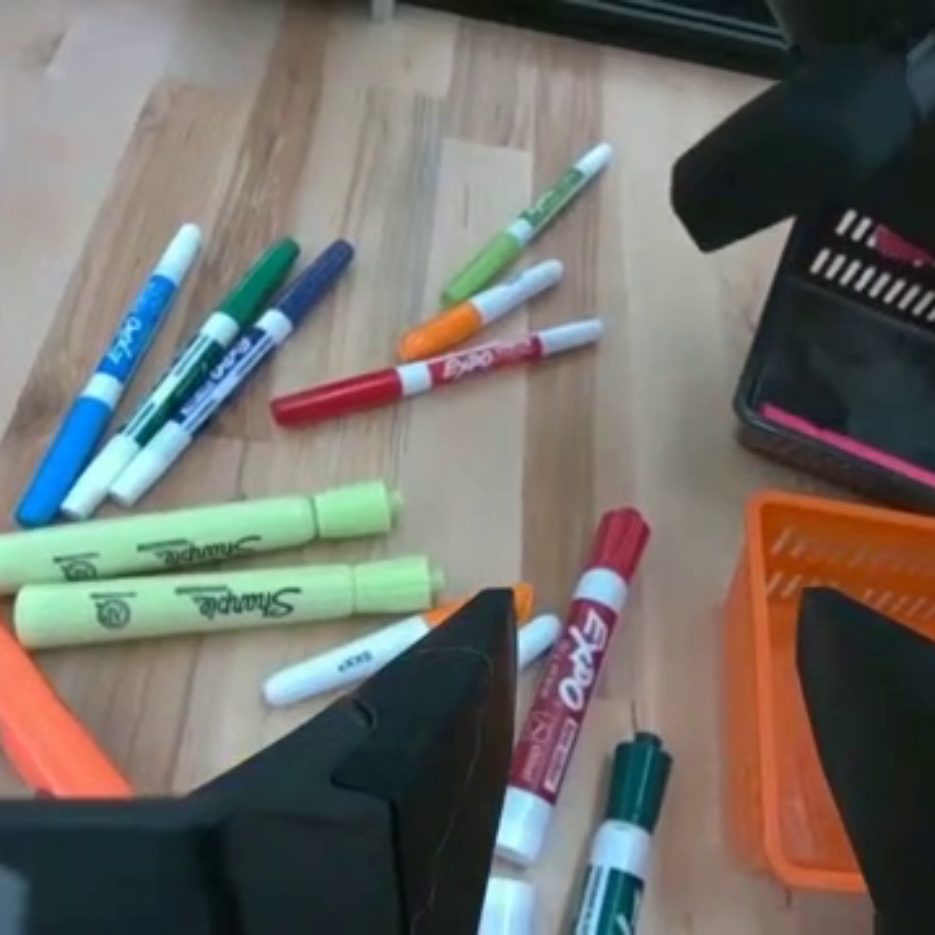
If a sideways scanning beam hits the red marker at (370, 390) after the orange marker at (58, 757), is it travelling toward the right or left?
right
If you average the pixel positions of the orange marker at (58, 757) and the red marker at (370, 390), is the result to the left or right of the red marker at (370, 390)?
left
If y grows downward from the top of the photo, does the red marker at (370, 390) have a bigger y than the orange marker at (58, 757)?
no
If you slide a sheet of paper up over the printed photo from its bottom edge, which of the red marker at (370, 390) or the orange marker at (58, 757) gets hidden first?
the orange marker
